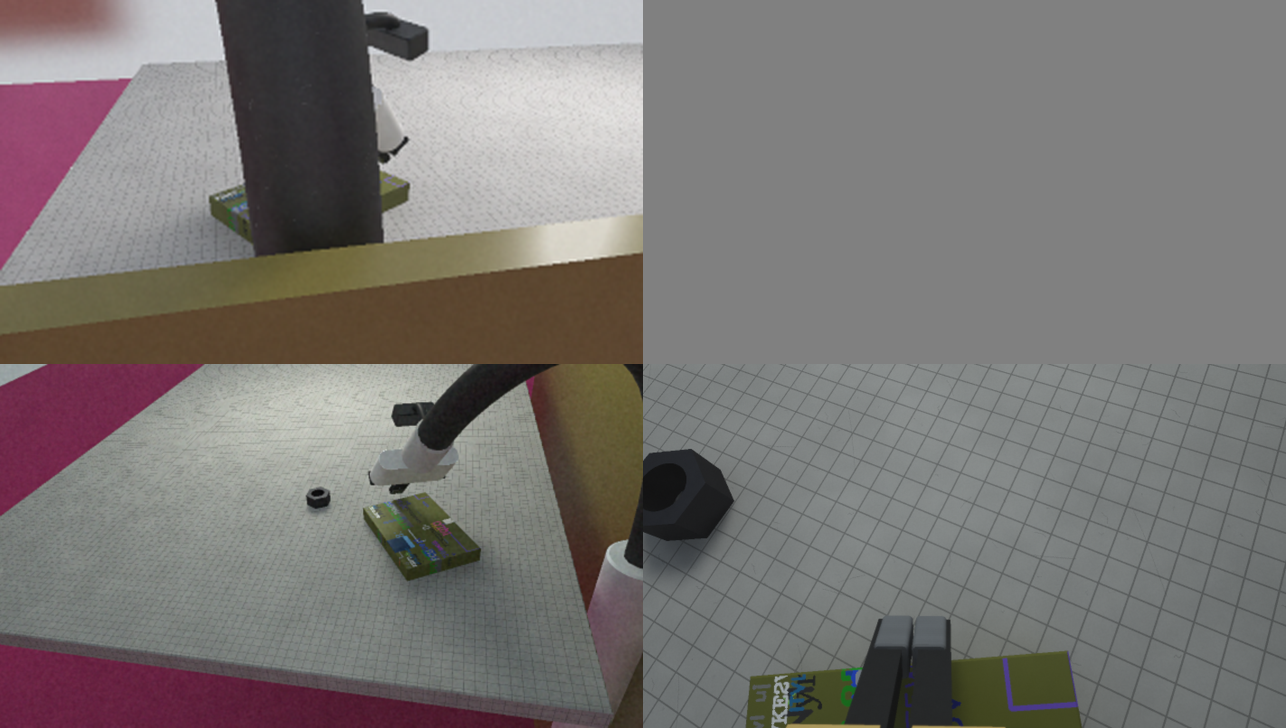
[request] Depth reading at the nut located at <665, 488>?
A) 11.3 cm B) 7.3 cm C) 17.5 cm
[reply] C
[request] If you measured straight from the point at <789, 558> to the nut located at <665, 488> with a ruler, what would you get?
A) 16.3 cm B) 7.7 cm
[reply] B
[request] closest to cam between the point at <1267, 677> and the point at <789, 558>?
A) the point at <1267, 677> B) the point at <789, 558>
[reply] A
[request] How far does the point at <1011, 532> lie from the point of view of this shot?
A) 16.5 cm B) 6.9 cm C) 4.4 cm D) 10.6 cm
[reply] A
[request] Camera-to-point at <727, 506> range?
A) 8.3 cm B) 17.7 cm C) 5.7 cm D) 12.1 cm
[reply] B
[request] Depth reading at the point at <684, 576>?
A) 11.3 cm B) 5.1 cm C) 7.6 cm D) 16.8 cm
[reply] D
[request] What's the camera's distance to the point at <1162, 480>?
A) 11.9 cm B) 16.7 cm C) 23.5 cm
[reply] B
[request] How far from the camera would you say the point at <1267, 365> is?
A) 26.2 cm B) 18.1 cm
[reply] B
